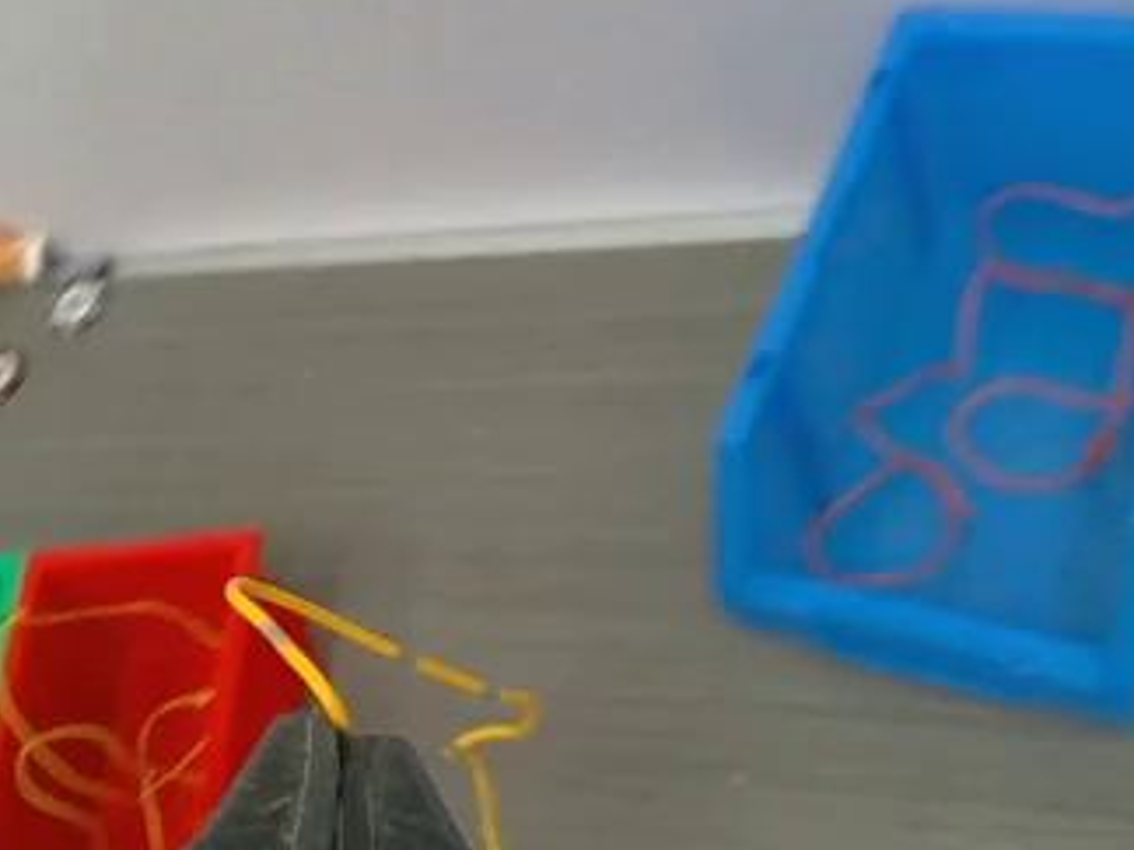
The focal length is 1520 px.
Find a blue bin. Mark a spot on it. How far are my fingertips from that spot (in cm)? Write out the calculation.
Where the fingertips would meet: at (337, 750), depth ≈ 14.9 cm
Blue bin: at (1034, 274), depth ≈ 62.7 cm
Ahead = object depth - fingertip depth = 62.7 - 14.9 = 47.8 cm
Right of the fingertips ≈ 28.0 cm
Down from the fingertips ≈ -14.4 cm
Total distance = sqrt(ahead^2 + right^2 + down^2) = sqrt(47.8^2 + 28.0^2 + (-14.4)^2) = 57.2 cm
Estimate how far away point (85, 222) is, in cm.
88.1
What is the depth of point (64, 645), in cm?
69.9
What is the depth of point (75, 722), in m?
0.70
